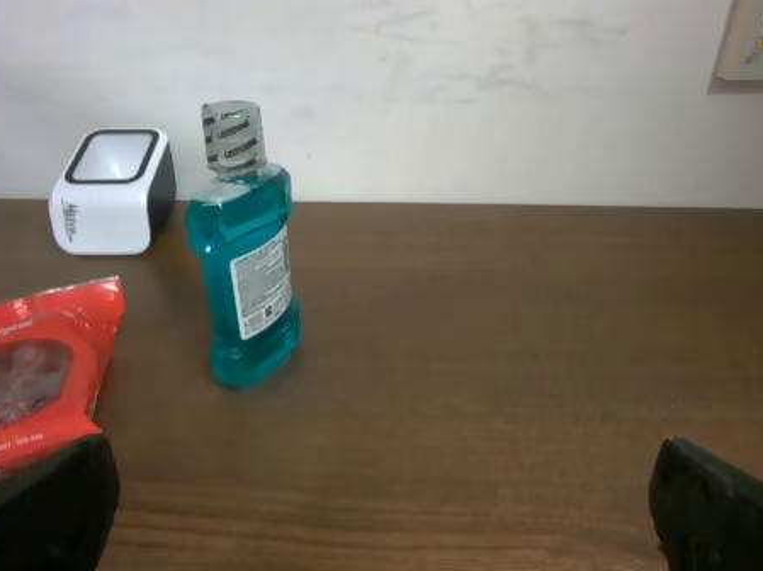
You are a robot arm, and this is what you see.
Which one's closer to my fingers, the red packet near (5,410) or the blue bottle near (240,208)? The blue bottle.
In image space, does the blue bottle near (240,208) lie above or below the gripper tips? Above.
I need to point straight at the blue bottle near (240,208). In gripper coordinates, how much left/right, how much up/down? Left: 7.8 cm, down: 2.7 cm.
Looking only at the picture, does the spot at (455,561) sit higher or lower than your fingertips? Lower.
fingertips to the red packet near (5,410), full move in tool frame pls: Left: 20.6 cm, down: 12.6 cm, forward: 16.5 cm.
